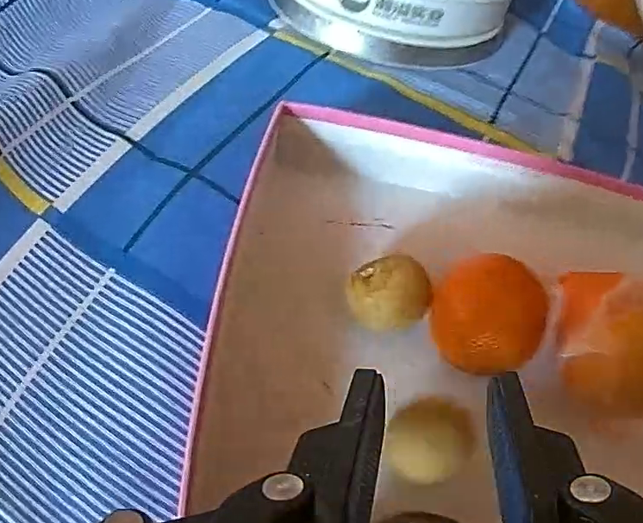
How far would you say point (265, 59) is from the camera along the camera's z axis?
0.257 meters

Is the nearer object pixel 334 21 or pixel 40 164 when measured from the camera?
pixel 40 164

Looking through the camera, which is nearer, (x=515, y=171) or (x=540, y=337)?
(x=540, y=337)

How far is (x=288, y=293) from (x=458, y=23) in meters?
0.182

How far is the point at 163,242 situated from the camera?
18.7 cm

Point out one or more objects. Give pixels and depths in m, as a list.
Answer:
- pale round fruit [429,440]: 0.144 m
- tan fruit [388,291]: 0.161 m
- pink-rimmed tray [231,267]: 0.153 m

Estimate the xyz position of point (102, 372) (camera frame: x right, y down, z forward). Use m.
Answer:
(-0.071, 0.035, 0.156)

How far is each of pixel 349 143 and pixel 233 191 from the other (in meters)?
0.049

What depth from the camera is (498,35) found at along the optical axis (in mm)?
316

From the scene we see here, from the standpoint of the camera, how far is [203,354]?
0.133m

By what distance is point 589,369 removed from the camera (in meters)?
0.142

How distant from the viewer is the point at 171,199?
198mm

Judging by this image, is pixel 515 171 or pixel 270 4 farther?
pixel 270 4

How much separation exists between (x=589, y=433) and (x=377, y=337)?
0.276 feet

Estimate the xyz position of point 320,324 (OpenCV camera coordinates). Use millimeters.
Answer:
(-1, 21, 175)

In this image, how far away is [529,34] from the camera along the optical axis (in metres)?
0.328

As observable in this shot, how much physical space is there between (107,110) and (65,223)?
0.207 feet

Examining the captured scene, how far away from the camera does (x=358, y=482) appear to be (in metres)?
0.083
